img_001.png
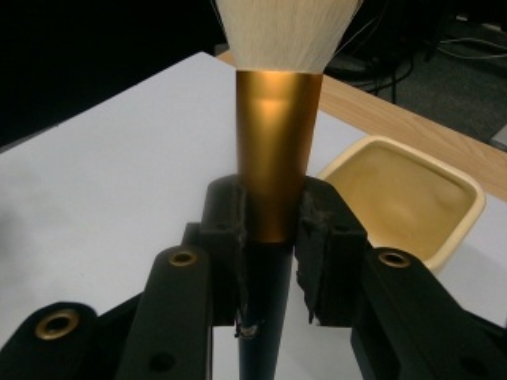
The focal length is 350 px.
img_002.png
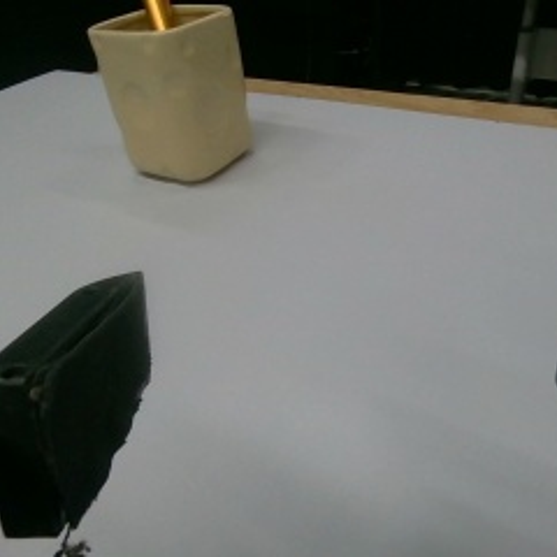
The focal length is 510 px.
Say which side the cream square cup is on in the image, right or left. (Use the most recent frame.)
left
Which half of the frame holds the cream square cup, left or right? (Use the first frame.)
right
